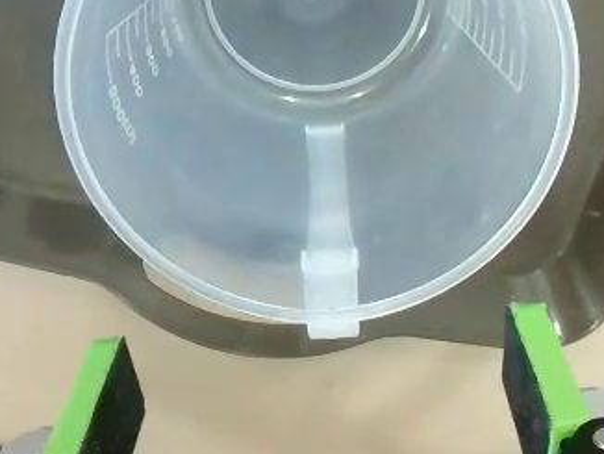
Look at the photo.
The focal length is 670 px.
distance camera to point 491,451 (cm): 34.0
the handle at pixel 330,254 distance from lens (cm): 15.1
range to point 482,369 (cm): 30.8
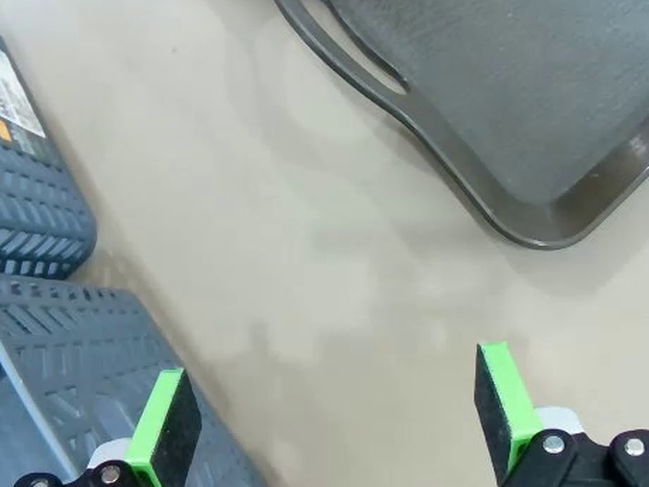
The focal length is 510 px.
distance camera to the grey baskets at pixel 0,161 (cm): 20.2
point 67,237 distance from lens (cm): 24.1
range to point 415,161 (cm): 24.6
